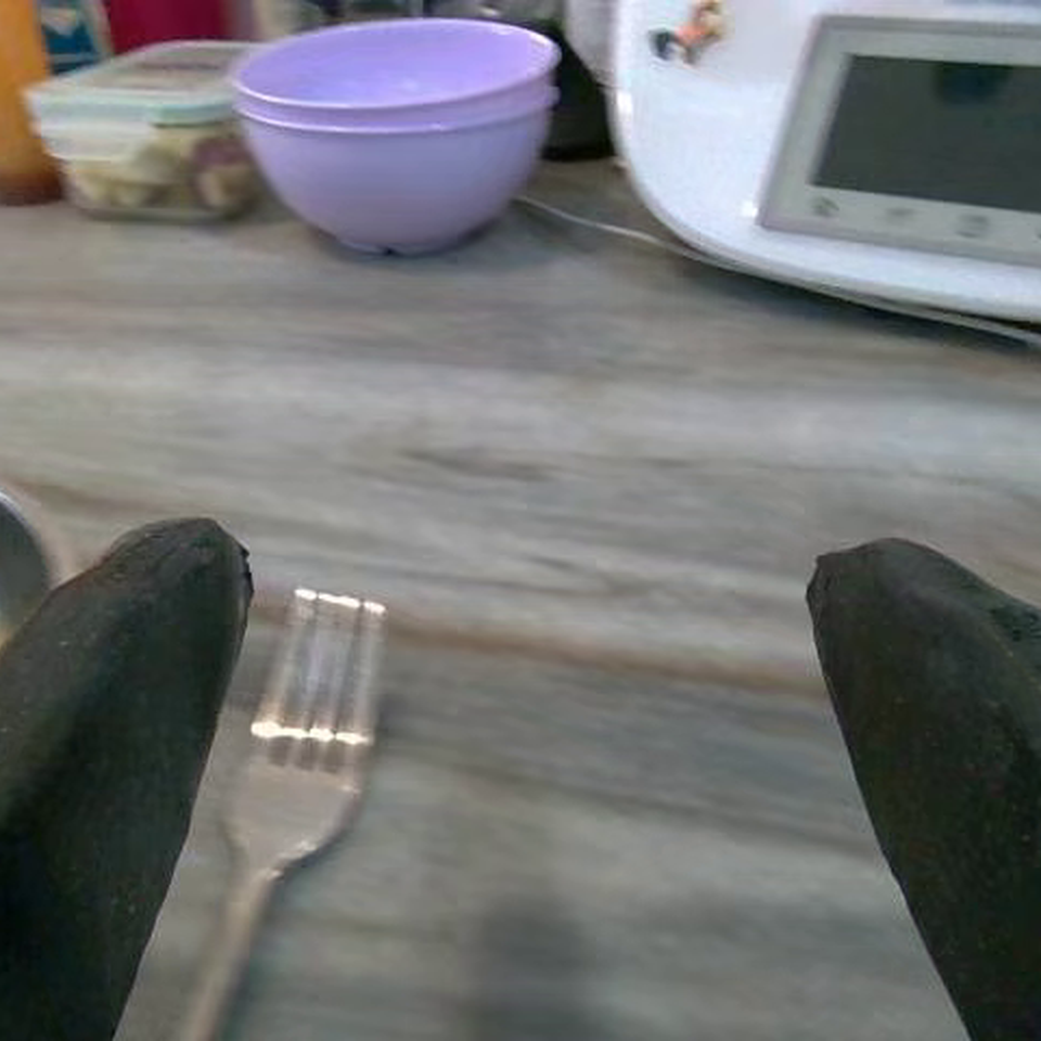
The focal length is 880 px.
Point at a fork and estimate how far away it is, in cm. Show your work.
Position in the image: (291, 803)
Edge pixels: (228, 805), (333, 838)
Size in the image = √((333 - 228)² + (838 - 805)²) = 110 px
Actual size ≈ 2.1 cm
Depth = focal length · actual size / size in the image = 880 · 2.1 / 110 = 16.8 cm
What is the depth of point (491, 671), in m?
0.188
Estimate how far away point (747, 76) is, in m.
0.327
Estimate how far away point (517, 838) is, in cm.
15.7
